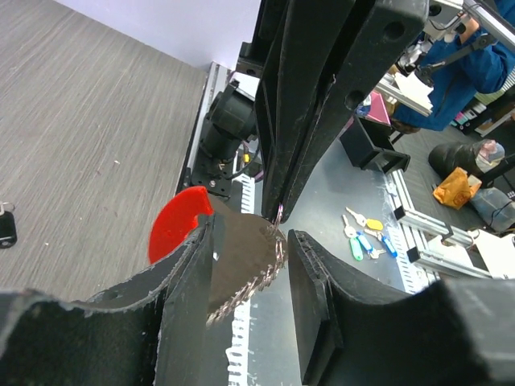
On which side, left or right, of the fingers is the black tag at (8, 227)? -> Left, that's it.
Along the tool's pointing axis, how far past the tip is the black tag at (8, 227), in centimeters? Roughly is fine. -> It's 12 centimeters.
